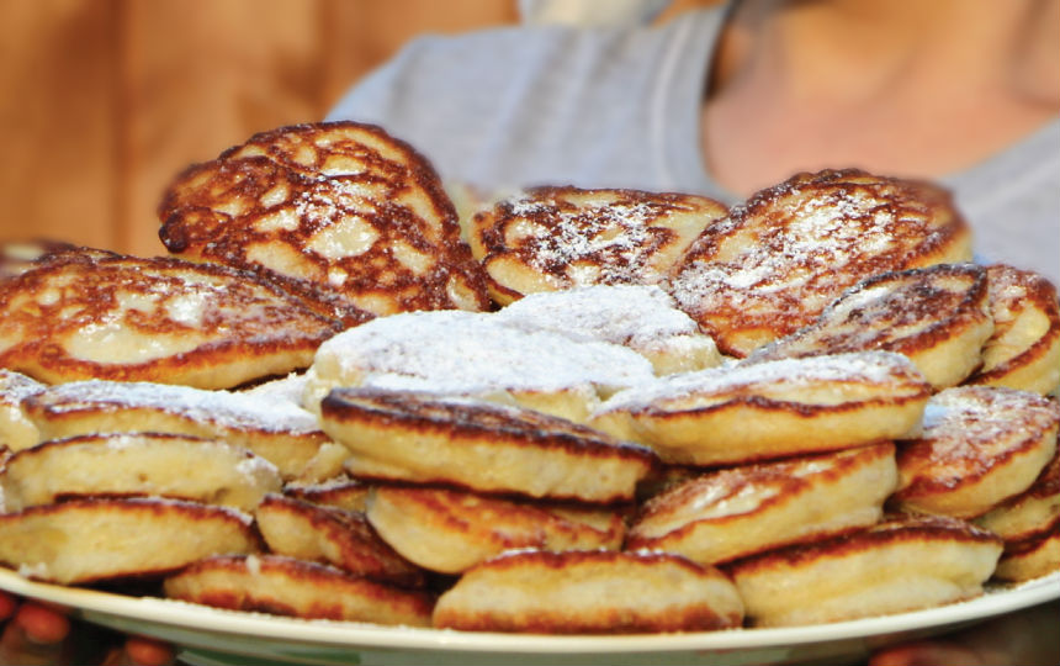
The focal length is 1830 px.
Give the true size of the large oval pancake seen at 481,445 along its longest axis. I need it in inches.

2.6in end to end.

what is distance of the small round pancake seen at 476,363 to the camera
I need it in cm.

Somewhere near 42.6cm.

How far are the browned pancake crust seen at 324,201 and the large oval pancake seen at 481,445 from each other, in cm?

approx 18.3cm

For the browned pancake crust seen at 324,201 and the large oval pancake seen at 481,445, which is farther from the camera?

The browned pancake crust is the farther one.

